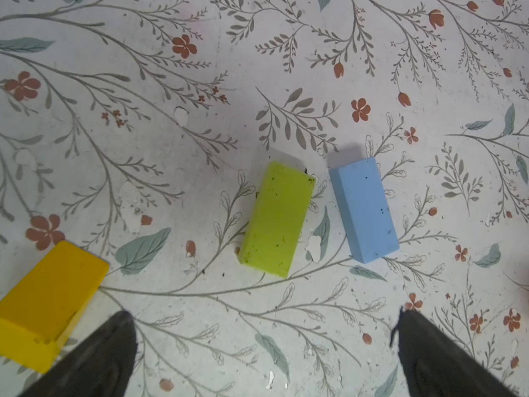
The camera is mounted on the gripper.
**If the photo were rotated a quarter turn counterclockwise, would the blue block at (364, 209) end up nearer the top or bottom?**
top

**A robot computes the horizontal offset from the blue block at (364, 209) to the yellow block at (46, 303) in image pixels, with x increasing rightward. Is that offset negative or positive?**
negative

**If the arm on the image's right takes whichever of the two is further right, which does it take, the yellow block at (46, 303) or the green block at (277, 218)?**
the green block

